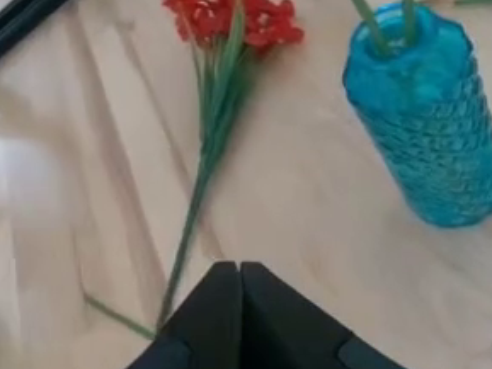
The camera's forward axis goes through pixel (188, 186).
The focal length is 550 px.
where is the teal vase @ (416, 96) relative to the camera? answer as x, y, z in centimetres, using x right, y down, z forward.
9.1, -3.7, 22.3

